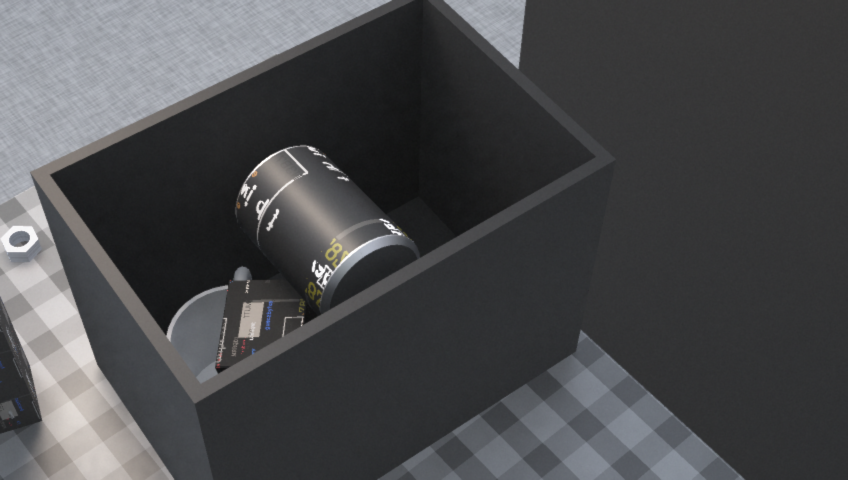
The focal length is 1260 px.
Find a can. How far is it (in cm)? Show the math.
Pixel: (319, 227)
Opposite edges: (275, 267), (361, 191)
Apparent size = sqrt((361 - 275)**2 + (267 - 191)**2) = 115 px
Real size ~ 7.2 cm
Distance from the camera = focal length * real size / apparent size = 1260 * 7.2 / 115 = 78.9 cm
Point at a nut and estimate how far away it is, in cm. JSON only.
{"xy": [18, 237], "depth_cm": 100.8}
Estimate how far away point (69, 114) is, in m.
2.011
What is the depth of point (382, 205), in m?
1.022
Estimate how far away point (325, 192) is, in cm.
78.1
